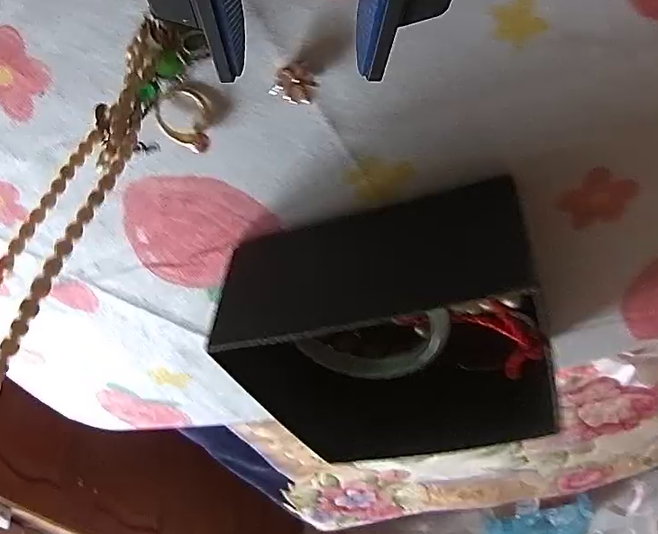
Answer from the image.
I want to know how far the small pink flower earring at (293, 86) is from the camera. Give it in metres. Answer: 0.175
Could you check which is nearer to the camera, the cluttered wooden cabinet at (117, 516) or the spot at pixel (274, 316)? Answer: spot at pixel (274, 316)
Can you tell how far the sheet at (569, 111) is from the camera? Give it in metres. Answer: 0.180
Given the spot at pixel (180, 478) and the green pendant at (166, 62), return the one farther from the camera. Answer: spot at pixel (180, 478)
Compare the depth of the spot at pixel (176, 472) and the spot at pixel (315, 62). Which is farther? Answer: spot at pixel (176, 472)
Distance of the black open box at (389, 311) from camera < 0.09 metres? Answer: Nope
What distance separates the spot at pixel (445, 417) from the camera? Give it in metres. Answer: 0.280
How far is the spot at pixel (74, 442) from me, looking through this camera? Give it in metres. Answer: 1.342
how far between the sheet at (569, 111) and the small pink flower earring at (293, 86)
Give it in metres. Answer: 0.098
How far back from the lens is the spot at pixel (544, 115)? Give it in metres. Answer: 0.183
